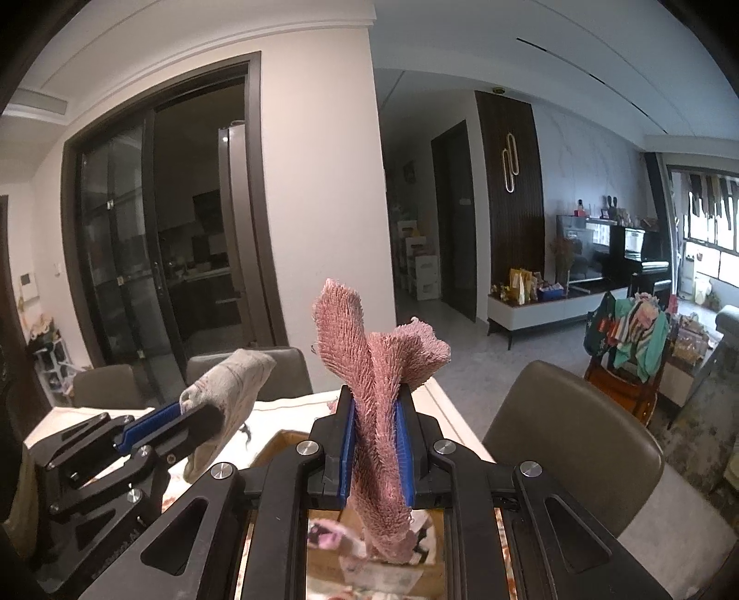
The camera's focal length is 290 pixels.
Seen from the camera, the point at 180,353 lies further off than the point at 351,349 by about 136.1 cm.
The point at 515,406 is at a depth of 49.1 cm.
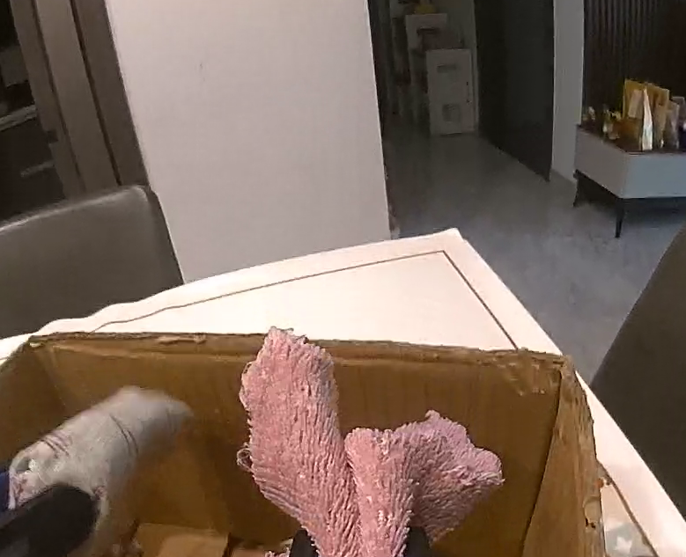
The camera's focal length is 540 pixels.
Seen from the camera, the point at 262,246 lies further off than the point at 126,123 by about 22.4 cm.
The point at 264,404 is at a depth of 11.1 cm.
